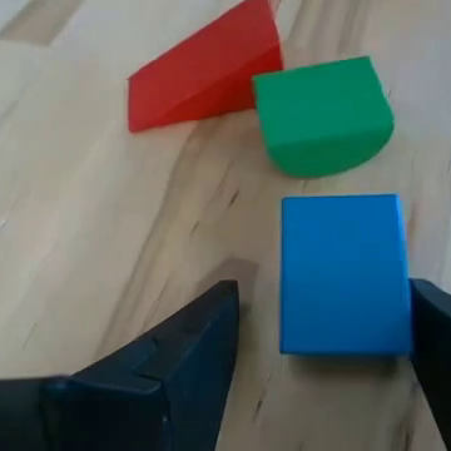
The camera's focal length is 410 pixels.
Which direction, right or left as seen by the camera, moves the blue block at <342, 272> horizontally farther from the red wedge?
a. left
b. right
b
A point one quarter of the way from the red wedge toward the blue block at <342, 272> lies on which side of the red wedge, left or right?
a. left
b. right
b
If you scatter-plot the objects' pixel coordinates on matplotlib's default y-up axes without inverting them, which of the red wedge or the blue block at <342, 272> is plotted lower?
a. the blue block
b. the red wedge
b
